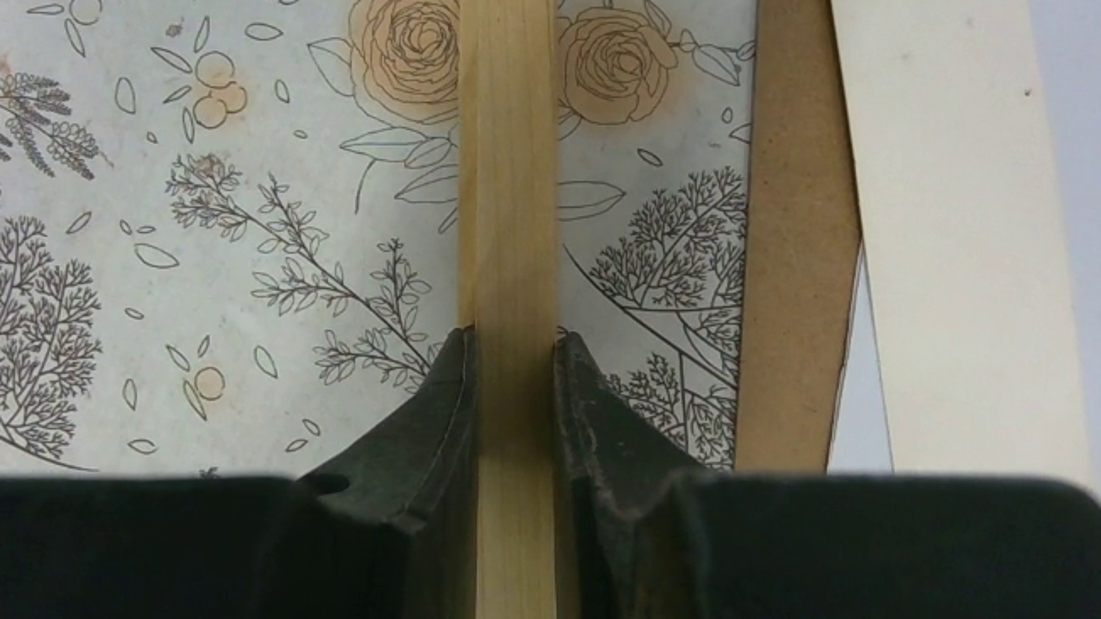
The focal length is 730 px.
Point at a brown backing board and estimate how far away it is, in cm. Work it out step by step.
Position in the image: (802, 166)
Edges: (751, 156), (851, 161)
Span in the image = sqrt((851 - 751)^2 + (161 - 156)^2) = 100 px
Physical span ≈ 2.0 cm
Depth = focal length * physical span / span in the image = 730 * 2.0 / 100 = 14.6 cm
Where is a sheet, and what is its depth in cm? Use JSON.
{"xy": [129, 144], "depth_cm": 17.0}
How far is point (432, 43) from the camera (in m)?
0.164
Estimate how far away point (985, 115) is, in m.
0.148
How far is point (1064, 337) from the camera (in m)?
0.144
